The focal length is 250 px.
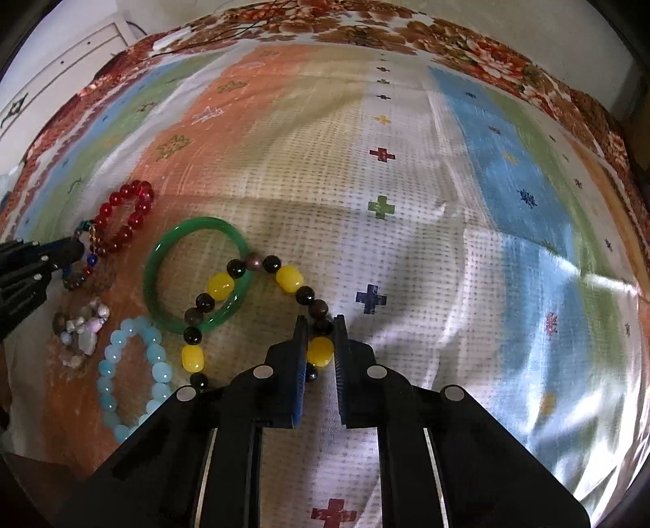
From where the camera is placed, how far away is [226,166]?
6.70 inches

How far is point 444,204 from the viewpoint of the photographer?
0.501ft

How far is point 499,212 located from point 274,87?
0.890 feet

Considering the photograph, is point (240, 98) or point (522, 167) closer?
point (522, 167)

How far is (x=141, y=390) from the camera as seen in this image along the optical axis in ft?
0.326

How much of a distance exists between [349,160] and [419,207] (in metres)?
0.061

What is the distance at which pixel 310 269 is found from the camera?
0.133m

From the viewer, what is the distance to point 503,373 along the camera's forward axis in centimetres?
10.6

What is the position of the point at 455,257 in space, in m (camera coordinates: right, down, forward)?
(0.079, -0.005, 0.135)

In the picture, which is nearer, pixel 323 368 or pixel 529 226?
pixel 323 368

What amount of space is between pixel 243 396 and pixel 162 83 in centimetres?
50.5

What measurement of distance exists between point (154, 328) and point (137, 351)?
0.019m

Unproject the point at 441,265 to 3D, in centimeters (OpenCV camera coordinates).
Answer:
(6.8, -0.1, 13.3)

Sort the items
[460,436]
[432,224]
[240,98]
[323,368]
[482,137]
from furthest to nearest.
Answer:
[240,98], [482,137], [432,224], [323,368], [460,436]

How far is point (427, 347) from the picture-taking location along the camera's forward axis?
11.4cm

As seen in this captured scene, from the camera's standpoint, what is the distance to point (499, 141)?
206 mm

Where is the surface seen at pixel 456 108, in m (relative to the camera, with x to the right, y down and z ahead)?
(0.165, -0.196, 0.233)

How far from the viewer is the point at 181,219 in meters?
0.150

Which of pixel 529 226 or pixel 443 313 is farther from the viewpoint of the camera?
pixel 529 226

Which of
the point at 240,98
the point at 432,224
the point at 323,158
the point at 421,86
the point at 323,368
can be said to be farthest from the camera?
the point at 421,86

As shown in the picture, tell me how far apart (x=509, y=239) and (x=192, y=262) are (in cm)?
21.0

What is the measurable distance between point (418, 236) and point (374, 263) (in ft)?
0.112

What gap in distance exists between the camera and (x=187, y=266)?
0.136m
